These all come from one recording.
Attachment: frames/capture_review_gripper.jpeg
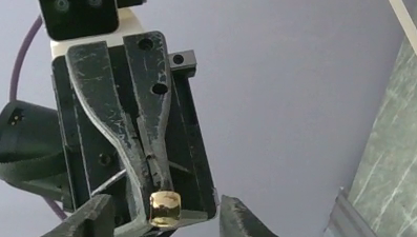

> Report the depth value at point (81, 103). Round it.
23 centimetres.
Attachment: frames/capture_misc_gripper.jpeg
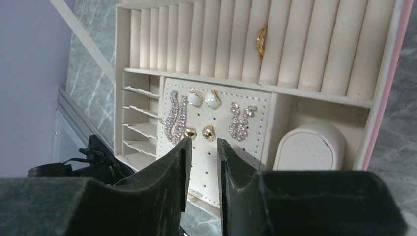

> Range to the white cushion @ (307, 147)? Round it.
12 centimetres.
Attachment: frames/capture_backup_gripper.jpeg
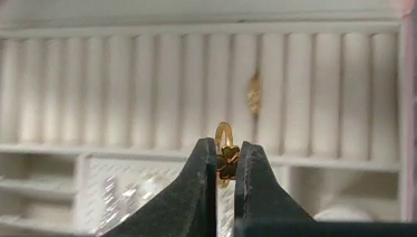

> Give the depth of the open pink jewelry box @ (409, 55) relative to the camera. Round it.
20 centimetres.
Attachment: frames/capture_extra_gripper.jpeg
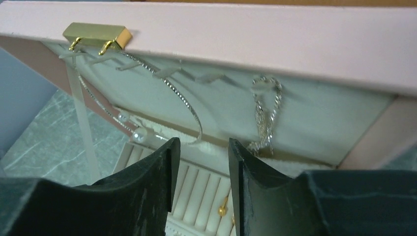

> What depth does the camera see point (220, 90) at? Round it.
12 centimetres.
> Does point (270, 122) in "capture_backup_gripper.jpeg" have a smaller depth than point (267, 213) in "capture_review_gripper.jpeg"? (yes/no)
Yes.
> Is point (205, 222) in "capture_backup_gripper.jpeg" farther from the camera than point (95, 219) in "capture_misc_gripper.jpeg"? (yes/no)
Yes.
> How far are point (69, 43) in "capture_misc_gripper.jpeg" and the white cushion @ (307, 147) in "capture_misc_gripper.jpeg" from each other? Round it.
57 centimetres.
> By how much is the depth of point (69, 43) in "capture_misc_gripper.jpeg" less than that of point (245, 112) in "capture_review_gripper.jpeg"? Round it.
24 centimetres.
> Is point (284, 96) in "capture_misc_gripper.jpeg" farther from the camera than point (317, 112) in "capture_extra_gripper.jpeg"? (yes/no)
Yes.
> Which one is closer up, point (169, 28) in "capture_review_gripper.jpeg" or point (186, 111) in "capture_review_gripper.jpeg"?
Point (186, 111) in "capture_review_gripper.jpeg".
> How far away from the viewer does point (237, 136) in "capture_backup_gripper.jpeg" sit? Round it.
24 centimetres.
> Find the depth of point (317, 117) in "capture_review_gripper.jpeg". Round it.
73 centimetres.
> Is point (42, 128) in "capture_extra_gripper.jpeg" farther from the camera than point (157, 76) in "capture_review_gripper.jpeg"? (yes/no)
Yes.
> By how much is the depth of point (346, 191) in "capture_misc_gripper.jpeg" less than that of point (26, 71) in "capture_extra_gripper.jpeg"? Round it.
40 centimetres.
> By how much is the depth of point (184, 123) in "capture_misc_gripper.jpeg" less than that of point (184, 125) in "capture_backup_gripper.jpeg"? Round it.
7 centimetres.
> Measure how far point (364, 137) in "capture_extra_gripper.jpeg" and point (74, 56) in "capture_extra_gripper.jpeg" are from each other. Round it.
19 centimetres.
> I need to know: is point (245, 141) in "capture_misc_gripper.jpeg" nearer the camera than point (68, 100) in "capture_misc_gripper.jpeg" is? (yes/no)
Yes.
